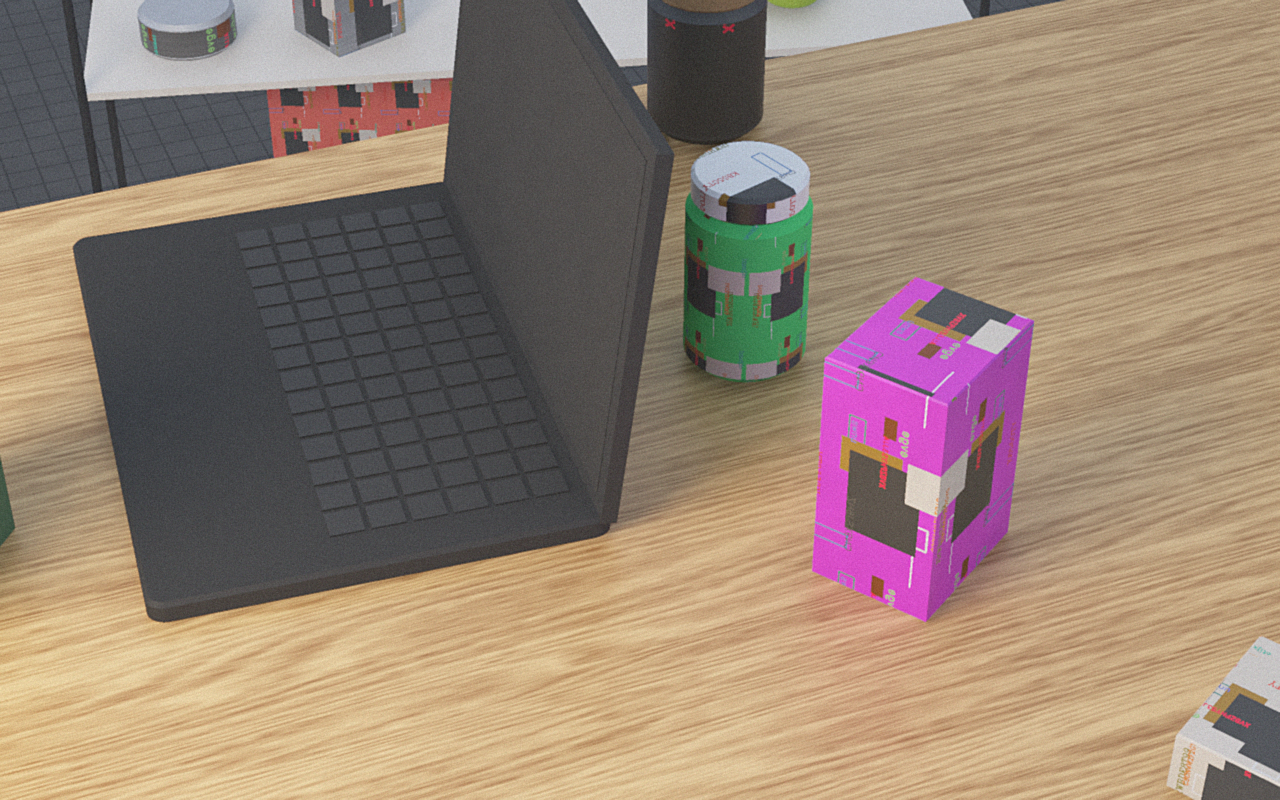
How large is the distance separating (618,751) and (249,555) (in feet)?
0.647

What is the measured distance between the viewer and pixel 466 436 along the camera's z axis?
3.566 ft

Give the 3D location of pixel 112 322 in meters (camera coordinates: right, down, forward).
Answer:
(-0.267, -0.039, 1.162)

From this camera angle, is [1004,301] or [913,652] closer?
[913,652]

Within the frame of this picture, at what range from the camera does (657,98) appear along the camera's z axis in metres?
1.320

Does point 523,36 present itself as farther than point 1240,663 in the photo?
Yes

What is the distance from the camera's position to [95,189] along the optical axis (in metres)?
2.028

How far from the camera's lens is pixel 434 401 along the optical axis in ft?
3.633

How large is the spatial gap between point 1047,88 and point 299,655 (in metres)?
0.634

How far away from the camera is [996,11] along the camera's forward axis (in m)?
3.138

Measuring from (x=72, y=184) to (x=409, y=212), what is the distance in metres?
1.632

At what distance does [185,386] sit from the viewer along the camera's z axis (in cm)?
111.9

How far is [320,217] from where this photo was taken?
1.243 meters

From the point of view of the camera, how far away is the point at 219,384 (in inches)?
44.09

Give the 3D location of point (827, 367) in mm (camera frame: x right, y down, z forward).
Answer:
(78, -14, 958)

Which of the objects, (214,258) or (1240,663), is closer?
(1240,663)

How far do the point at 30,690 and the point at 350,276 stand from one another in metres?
0.314
